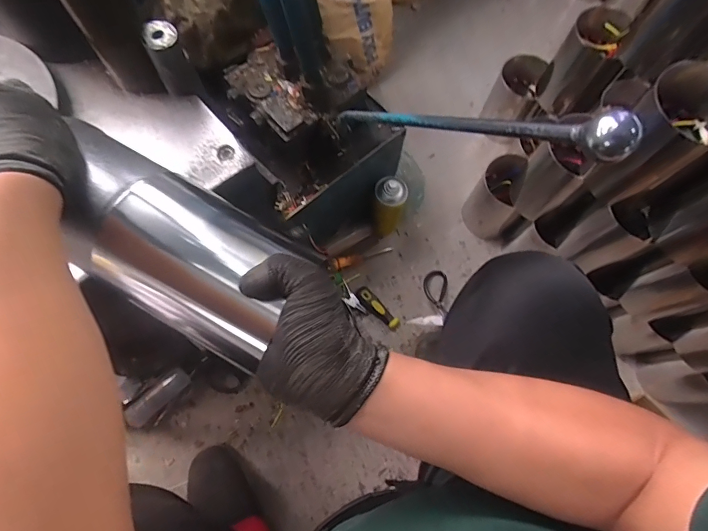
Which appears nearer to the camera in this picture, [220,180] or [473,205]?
[220,180]

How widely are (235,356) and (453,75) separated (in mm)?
1016

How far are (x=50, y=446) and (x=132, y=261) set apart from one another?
0.648 feet

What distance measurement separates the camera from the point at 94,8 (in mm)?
397

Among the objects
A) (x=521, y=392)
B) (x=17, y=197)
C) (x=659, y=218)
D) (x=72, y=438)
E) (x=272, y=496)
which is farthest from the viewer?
(x=272, y=496)

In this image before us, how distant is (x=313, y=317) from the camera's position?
0.275 m

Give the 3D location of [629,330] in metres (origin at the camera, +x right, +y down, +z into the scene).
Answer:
(0.513, 0.121, 0.767)

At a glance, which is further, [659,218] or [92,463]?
[659,218]

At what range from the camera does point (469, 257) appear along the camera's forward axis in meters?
0.923

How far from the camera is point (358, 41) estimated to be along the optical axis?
0.943 metres

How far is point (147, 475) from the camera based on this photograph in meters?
0.756

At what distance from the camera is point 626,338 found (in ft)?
2.592

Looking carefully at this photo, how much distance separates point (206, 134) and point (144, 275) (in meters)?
0.226

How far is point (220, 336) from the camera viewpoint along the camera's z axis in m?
0.335

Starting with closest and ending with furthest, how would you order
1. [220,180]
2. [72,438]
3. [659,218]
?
[72,438] → [220,180] → [659,218]

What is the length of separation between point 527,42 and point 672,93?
0.750 m

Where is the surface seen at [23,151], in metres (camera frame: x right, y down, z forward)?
(-0.228, -0.079, 0.285)

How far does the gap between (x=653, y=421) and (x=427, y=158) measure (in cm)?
77.2

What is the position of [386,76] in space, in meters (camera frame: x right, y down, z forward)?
(0.081, -0.477, 1.041)

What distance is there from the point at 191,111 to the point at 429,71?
819 mm

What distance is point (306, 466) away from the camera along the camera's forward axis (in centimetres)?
77.3

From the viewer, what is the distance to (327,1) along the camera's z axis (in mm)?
879
